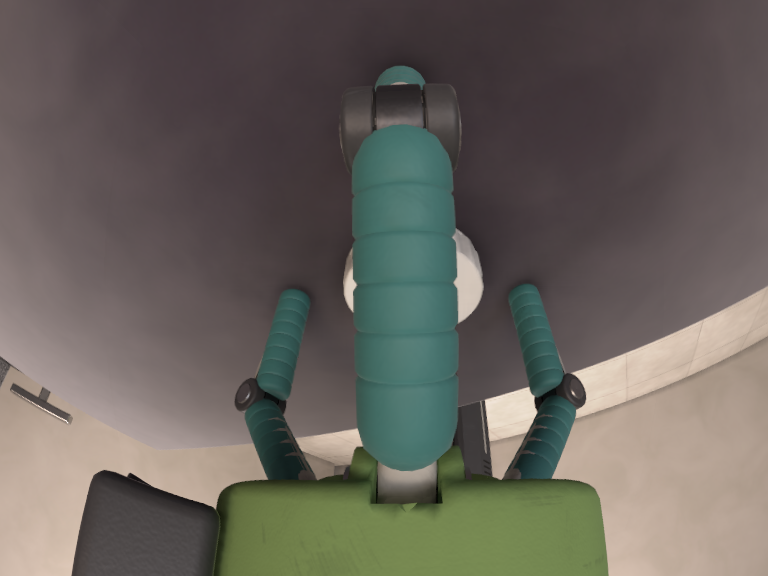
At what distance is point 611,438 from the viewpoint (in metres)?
1.969

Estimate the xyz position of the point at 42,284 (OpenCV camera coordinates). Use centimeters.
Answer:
(-22.6, -0.2, 15.9)

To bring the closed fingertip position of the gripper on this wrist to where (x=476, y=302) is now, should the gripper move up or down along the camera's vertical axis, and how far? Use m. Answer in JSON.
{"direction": "down", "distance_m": 0.023}

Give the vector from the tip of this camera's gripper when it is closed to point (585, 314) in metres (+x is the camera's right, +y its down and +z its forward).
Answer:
(0.093, 0.030, 0.028)

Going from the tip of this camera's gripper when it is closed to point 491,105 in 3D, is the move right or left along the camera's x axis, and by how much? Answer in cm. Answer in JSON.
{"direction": "right", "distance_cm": 2.2}

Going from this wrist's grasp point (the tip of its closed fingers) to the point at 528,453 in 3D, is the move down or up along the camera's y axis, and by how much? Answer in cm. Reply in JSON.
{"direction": "down", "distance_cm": 6.6}

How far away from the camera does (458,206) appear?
118 mm

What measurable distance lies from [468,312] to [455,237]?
0.111 ft

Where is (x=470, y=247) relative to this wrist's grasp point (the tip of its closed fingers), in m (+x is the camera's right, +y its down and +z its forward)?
(0.022, 0.003, -0.008)

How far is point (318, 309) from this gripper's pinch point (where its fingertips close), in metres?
0.057

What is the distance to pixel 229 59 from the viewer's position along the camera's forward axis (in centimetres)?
8.1

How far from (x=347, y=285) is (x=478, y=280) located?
0.047 metres

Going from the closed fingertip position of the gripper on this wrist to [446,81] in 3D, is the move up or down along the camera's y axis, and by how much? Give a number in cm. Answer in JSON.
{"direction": "up", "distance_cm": 4.0}

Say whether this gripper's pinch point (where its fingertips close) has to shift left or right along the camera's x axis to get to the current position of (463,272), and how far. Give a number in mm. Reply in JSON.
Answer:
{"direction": "right", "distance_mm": 19}

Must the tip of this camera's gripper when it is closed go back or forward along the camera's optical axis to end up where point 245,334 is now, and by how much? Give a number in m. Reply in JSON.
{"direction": "forward", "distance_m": 0.050}

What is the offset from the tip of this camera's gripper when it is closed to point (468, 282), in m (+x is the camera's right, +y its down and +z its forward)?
(0.022, 0.015, -0.006)

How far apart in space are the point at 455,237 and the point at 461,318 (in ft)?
0.122

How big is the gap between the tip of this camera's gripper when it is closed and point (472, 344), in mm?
77

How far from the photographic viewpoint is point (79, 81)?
7.7cm

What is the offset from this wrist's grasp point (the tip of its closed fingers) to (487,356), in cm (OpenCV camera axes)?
(4.8, 5.5, 5.7)
